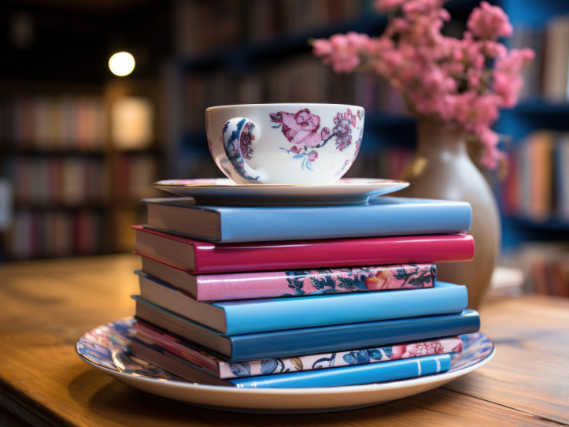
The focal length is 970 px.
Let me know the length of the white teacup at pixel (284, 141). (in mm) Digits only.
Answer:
99
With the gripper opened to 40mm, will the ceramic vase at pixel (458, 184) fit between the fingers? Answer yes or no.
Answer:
no
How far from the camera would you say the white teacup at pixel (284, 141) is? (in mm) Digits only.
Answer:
621
